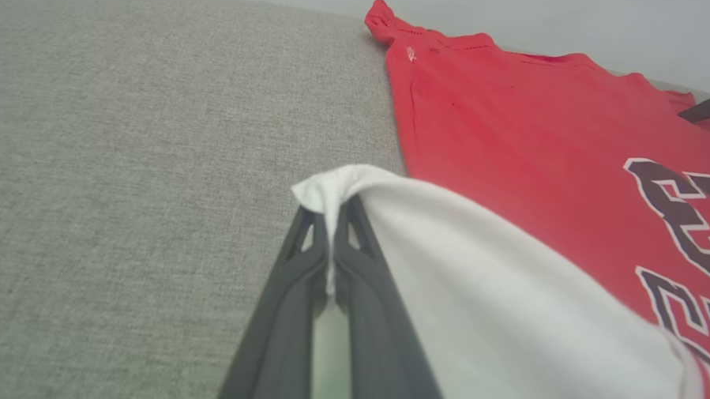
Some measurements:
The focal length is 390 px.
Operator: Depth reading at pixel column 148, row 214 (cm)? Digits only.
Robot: 15.2
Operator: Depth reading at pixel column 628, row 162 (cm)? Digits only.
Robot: 24.2
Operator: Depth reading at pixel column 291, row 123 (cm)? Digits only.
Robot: 20.4
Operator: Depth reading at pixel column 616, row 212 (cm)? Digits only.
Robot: 20.6
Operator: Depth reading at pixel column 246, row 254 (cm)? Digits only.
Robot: 14.9
